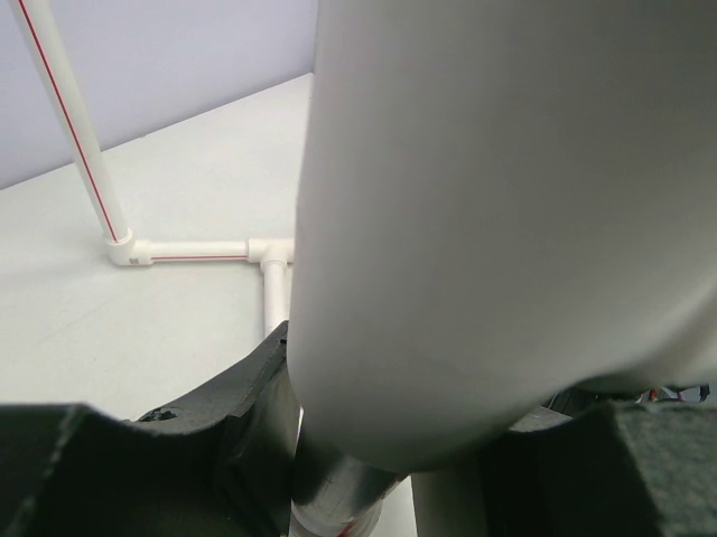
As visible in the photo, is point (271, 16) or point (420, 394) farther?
point (271, 16)

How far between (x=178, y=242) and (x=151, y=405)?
20.8 cm

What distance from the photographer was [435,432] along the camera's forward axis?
7.5 cm

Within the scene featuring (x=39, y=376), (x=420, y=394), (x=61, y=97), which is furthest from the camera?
(x=39, y=376)

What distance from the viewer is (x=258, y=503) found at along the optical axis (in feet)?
0.24

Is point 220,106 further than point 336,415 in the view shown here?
Yes

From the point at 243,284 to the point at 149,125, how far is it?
341 millimetres

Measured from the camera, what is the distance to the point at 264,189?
64.7 cm

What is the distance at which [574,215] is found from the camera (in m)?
0.05

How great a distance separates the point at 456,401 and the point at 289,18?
0.85m

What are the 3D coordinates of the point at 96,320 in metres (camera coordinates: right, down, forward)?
(-0.292, 0.050, 0.483)

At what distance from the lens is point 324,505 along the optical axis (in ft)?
0.40

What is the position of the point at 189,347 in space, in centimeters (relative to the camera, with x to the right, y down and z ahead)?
(-18.8, 7.9, 48.4)

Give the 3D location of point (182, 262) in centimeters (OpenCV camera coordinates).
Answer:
(-22.4, -1.7, 55.1)

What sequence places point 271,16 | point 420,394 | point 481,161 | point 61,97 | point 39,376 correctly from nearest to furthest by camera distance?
point 481,161
point 420,394
point 61,97
point 39,376
point 271,16

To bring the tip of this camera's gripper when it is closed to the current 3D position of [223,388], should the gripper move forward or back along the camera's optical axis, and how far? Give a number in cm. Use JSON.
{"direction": "back", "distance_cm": 6.5}

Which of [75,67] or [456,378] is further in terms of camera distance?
[75,67]

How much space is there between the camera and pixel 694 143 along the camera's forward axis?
0.04 metres

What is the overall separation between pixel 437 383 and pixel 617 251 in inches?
1.24

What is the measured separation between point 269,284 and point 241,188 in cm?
17.5

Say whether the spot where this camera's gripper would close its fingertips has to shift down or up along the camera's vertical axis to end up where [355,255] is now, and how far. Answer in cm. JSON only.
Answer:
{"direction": "up", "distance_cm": 2.0}

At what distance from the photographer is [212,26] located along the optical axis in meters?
0.66

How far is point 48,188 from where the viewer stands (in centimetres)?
57.7

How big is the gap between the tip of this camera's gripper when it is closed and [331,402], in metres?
0.07

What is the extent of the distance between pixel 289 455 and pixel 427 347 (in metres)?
0.06

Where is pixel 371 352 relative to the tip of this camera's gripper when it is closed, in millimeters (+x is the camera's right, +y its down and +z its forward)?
(3, -5, -80)

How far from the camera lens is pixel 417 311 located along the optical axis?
63 mm
